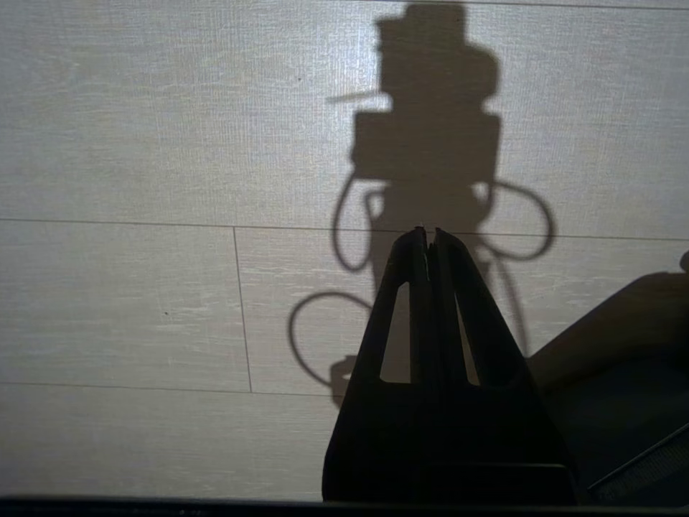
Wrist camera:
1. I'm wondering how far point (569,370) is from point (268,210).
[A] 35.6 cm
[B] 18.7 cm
[A] 35.6 cm
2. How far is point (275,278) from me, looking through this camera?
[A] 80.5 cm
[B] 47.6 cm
[B] 47.6 cm
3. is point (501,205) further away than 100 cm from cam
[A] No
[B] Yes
[A] No
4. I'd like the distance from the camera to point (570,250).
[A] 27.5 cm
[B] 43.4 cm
[B] 43.4 cm
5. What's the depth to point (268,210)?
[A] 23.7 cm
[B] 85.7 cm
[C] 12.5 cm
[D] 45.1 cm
[D] 45.1 cm
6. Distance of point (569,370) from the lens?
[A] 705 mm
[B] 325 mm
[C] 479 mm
[C] 479 mm
